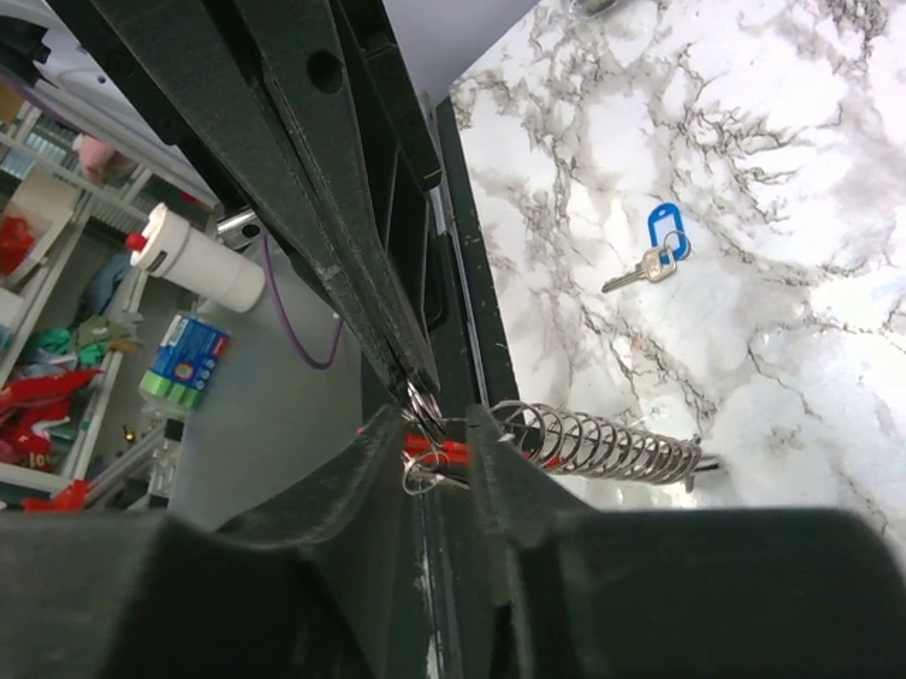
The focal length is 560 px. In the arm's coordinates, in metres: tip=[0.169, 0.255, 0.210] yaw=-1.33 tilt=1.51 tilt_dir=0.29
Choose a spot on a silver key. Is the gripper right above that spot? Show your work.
Silver key: pixel (653, 269)
Going straight down, the gripper lands at: (434, 415)
Error right in the picture ≈ 0.017 m
Error up in the picture ≈ 0.178 m
Picture right, in the arm's axes = (cos(yaw), sin(yaw)) = (cos(-1.33), sin(-1.33)) = (0.238, -0.971)
Picture up, in the arm's axes = (-sin(yaw), cos(yaw)) = (0.971, 0.238)
Move = error right · picture right + error up · picture up = 0.017 · (0.238, -0.971) + 0.178 · (0.971, 0.238) = (0.177, 0.026) m
New position = tip + move = (0.169, 0.255) + (0.177, 0.026) = (0.346, 0.281) m
Distance to move = √(0.177² + 0.026²) = 0.179 m
Lined up (within 0.02 m)? 0.179 ≥ 0.02, so no
